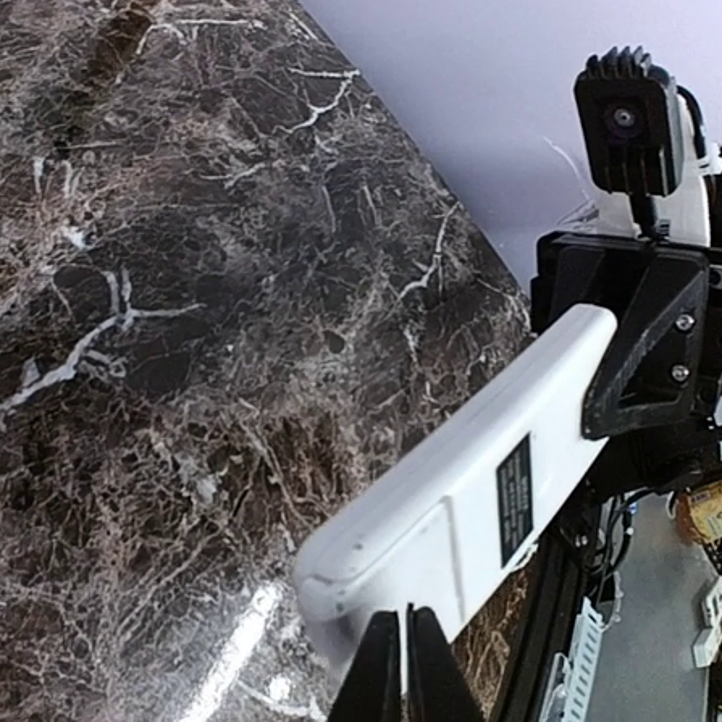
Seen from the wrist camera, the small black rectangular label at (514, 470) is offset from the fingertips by 27 mm right.
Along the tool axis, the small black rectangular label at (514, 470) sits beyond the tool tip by 45 mm.
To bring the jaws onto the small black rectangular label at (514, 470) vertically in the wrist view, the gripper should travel 3 mm up.
